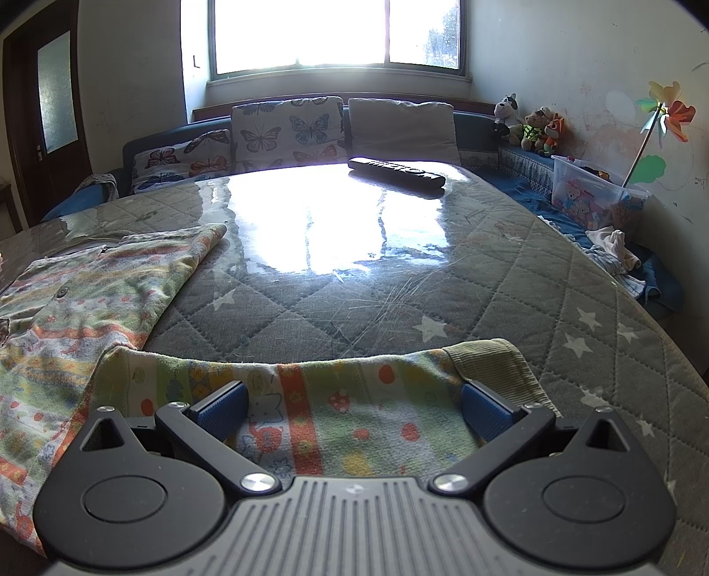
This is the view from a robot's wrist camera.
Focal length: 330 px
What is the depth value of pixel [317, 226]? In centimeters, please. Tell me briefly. Somewhere near 32.1 cm.
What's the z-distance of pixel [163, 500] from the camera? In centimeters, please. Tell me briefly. Maybe 4.3 cm.
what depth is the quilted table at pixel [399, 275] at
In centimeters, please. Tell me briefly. 24.6 cm or so.
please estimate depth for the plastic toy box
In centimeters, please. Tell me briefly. I'd estimate 97.3 cm.
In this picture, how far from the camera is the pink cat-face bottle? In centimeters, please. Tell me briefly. This photo doesn't show any pink cat-face bottle.
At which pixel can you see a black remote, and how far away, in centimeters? [397, 172], 44.6 cm
